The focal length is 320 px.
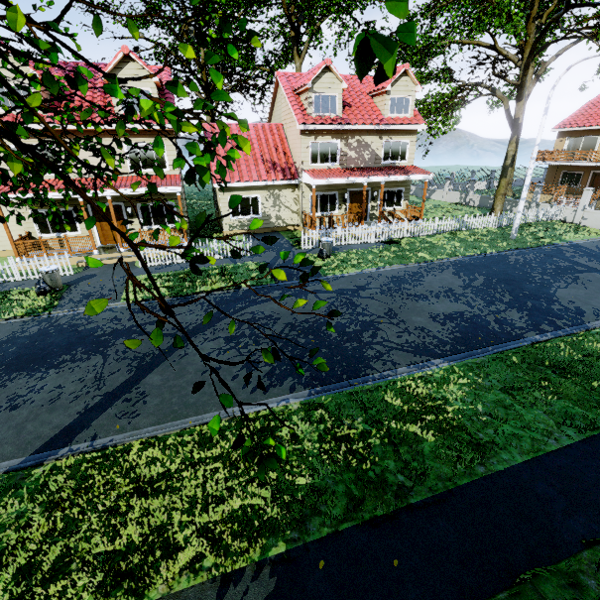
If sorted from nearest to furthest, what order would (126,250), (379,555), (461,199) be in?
(379,555)
(126,250)
(461,199)

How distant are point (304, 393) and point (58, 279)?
461 inches

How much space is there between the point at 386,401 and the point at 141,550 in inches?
198

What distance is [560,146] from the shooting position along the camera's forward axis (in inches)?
1246

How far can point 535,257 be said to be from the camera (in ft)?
53.0

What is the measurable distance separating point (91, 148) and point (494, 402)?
919 cm

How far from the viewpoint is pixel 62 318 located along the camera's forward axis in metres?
10.9

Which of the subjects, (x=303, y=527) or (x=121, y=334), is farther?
(x=121, y=334)

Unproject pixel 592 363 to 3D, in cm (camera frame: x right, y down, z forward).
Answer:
(738, 159, 814)

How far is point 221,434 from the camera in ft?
20.6

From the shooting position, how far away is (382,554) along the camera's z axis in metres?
4.32

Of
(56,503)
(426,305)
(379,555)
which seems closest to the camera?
(379,555)

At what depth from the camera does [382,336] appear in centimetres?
954

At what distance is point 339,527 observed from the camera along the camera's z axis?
183 inches

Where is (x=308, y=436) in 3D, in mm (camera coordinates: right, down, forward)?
(169, 2645, 6188)

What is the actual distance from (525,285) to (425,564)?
12.1 metres

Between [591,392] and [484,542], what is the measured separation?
4.95 metres

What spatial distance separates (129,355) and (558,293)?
49.5ft

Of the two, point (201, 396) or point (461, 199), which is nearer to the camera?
point (201, 396)

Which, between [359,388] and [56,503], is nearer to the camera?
[56,503]

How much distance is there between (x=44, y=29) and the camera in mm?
1664

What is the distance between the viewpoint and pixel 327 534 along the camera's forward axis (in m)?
4.56

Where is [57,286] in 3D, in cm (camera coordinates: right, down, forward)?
(-991, -58, 1279)
